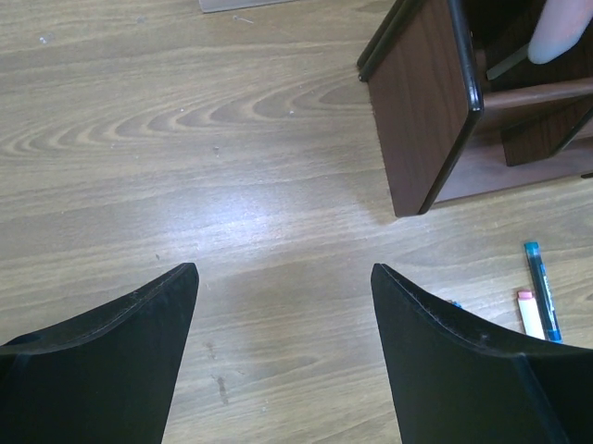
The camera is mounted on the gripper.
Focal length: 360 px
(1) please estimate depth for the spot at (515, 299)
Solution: 31.3 cm
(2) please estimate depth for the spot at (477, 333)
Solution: 7.7 cm
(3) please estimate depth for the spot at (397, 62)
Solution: 24.6 cm
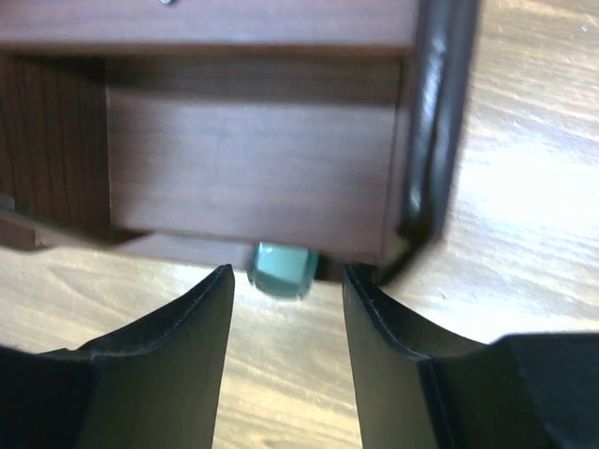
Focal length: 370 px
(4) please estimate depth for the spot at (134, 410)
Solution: 6.0 cm
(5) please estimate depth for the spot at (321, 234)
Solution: 11.4 cm
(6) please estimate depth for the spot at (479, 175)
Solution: 18.4 cm
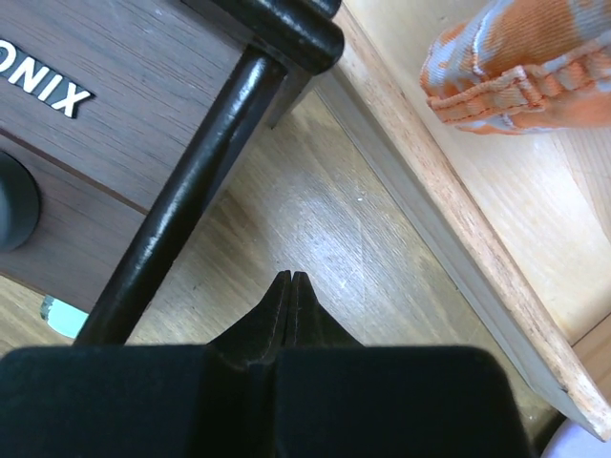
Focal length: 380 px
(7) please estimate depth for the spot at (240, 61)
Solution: 7.2 cm
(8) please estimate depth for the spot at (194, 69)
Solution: 7.2 cm
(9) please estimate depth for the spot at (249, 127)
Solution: 7.2 cm
